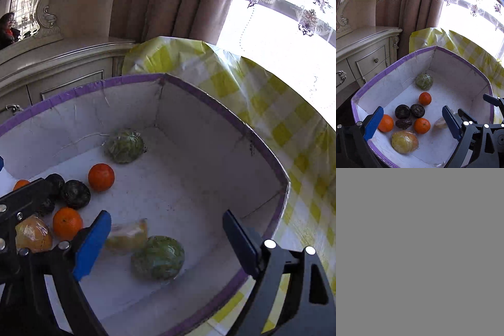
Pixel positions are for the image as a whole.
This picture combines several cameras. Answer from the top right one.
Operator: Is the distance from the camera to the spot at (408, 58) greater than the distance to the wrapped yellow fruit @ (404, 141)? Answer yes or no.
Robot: yes
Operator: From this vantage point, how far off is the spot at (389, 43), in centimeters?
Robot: roughly 44.3 cm
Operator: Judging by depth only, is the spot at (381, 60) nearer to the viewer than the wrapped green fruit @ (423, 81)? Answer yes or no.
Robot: no
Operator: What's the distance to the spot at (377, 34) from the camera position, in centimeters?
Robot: roughly 29.2 cm
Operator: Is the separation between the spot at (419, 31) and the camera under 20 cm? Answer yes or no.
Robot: no
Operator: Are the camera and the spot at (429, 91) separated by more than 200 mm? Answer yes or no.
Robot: yes
